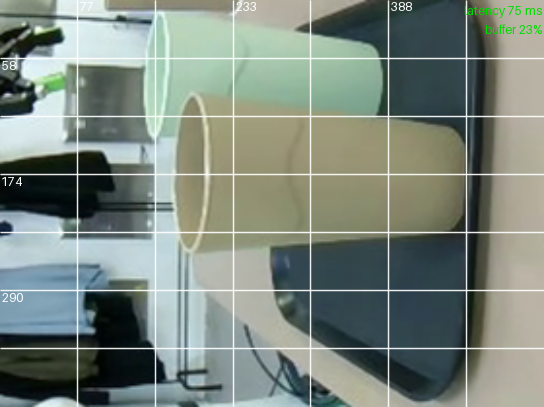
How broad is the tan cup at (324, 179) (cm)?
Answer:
7
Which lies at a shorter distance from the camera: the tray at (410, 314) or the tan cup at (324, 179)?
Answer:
tan cup
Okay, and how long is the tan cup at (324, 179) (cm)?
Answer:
17
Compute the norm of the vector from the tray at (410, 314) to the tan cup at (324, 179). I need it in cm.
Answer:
14
